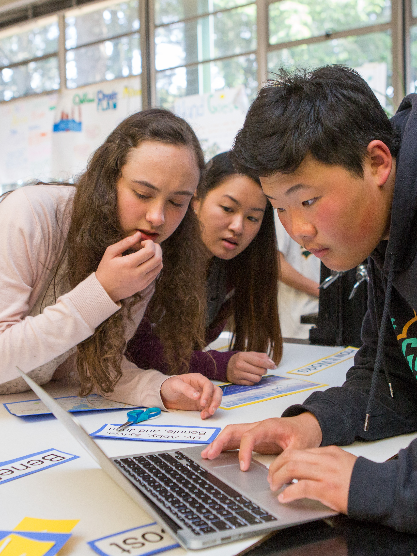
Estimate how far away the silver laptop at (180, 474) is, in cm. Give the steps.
Opposite edges: (40, 399), (330, 508)
Real size across the view ≈ 36.5 cm
Size in the image = √((330 − 40)² + (508 − 399)²) = 310 px
Focal length ≈ 590 px
Distance = focal length × real size ÷ size in the image = 590 × 36.5 ÷ 310 = 69.5 cm
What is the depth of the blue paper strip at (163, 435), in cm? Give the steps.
Opposite edges: (97, 430), (217, 435)
Real size across the view ≈ 20.3 cm
Size in the image = √((217 − 97)² + (435 − 430)²) = 120 px
Distance = focal length × real size ÷ size in the image = 590 × 20.3 ÷ 120 = 99.8 cm
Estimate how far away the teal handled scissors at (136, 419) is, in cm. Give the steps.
Opposite edges: (117, 428), (160, 413)
Real size across the view ≈ 8.6 cm
Size in the image = √((160 − 117)² + (428 − 413)²) = 46 px
Distance = focal length × real size ÷ size in the image = 590 × 8.6 ÷ 46 = 110.3 cm
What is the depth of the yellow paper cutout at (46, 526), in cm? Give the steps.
Opposite edges: (18, 523), (74, 526)
Real size across the view ≈ 6.3 cm
Size in the image = √((74 − 18)² + (526 − 523)²) = 56 px
Distance = focal length × real size ÷ size in the image = 590 × 6.3 ÷ 56 = 66.4 cm
